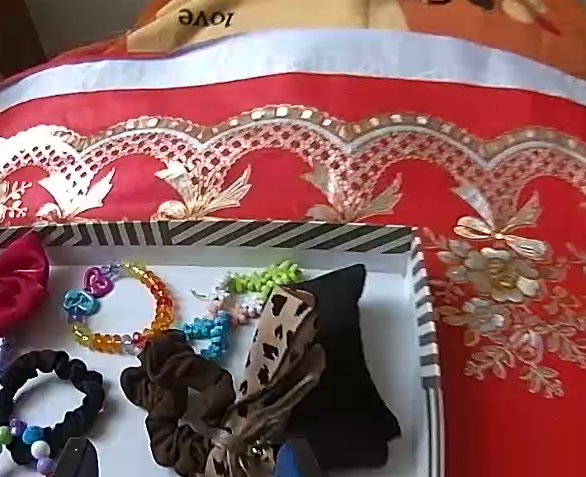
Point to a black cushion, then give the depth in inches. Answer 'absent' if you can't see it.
(x=340, y=367), 9 in
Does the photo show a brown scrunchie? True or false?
True.
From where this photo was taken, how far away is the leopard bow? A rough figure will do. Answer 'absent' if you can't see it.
8 in.
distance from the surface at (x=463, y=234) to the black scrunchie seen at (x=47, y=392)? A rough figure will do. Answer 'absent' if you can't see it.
11 in.
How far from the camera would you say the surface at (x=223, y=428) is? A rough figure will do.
8 in.
